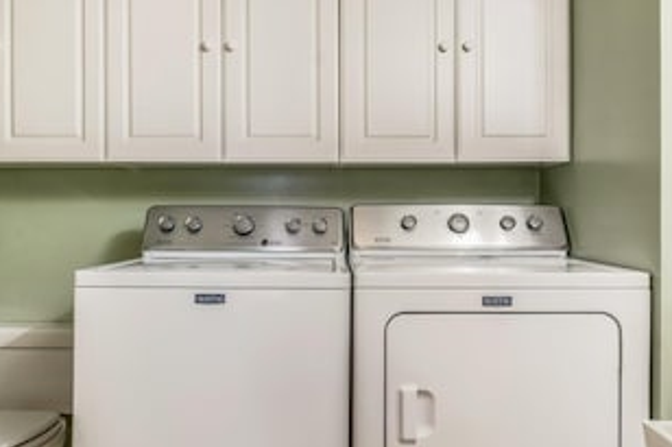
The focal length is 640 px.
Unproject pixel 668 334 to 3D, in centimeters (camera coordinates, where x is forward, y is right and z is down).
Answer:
(163, 86, 29)

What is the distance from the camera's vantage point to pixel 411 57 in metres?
2.21

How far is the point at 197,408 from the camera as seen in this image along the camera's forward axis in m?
1.66

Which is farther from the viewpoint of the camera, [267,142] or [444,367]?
[267,142]

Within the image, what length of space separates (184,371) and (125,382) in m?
0.15

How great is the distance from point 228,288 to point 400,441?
0.60 m

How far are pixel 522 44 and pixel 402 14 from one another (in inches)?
17.1

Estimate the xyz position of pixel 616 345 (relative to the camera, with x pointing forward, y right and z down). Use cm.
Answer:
(166, 74, 32)

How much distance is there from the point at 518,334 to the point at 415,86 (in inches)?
38.2

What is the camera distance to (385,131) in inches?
87.6

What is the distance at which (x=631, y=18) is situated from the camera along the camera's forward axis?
179cm

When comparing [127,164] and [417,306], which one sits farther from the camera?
[127,164]

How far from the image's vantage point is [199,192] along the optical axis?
2.55 meters

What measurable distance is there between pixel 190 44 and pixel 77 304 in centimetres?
100

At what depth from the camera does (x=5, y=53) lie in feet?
7.23

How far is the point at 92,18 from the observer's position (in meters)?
2.20

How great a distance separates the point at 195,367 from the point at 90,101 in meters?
1.08

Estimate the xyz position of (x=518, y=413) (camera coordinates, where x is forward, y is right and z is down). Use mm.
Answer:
(1664, 476, 496)

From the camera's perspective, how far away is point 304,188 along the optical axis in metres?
2.56

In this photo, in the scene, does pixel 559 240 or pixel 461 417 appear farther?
pixel 559 240

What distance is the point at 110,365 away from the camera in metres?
1.66
